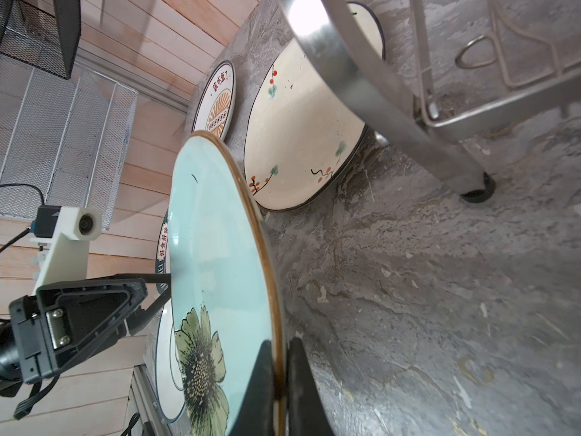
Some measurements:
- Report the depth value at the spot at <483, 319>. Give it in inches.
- 5.2 inches.
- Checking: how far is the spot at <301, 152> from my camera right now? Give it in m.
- 0.254 metres.
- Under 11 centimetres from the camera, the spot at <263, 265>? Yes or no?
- Yes.
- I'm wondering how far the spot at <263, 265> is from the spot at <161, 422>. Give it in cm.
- 54.5 centimetres.
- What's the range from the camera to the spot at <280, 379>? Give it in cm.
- 7.4 centimetres.
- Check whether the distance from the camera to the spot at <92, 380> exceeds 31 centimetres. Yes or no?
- Yes.
